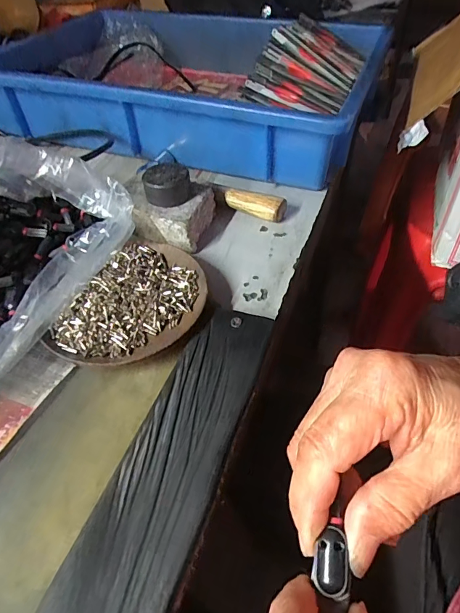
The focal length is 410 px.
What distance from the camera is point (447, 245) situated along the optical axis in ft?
1.61

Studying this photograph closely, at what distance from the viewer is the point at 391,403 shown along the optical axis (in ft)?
0.52

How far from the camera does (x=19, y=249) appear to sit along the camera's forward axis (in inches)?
12.28

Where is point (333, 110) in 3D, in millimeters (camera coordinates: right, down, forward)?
(107, -203, 424)

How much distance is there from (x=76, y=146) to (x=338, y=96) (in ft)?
0.96

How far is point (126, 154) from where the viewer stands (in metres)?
0.45

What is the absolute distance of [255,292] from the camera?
30.9 cm

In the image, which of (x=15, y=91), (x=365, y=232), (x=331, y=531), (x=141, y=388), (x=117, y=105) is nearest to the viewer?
(x=331, y=531)

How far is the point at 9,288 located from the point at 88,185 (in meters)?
0.10

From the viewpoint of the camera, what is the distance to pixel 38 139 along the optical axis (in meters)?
0.48

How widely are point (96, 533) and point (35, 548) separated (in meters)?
0.03

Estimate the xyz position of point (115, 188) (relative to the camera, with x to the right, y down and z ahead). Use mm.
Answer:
(-92, -96, 333)

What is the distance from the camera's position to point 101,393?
0.828 ft

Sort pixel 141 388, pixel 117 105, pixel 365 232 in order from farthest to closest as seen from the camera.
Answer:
pixel 365 232 > pixel 117 105 > pixel 141 388

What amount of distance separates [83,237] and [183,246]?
77mm

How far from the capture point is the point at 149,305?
27.9cm

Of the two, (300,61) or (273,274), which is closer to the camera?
(273,274)

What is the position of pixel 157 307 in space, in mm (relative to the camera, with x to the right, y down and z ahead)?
(-49, 1, 279)

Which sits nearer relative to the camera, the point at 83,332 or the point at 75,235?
the point at 83,332

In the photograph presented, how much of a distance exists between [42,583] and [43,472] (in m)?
0.05

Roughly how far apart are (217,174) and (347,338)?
31.18 inches

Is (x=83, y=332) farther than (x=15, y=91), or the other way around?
(x=15, y=91)

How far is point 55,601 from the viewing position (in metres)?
0.17
